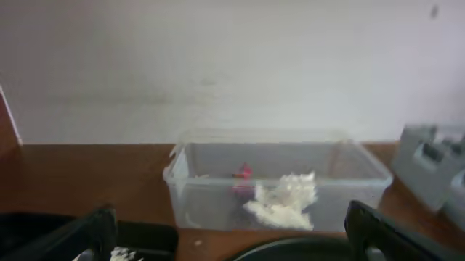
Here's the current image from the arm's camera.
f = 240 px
gripper to the tub at (211, 189): go left or go right? -> left
Along the tool's pointing axis, how far past the tip is the tub at (211, 189)? -> 182 mm
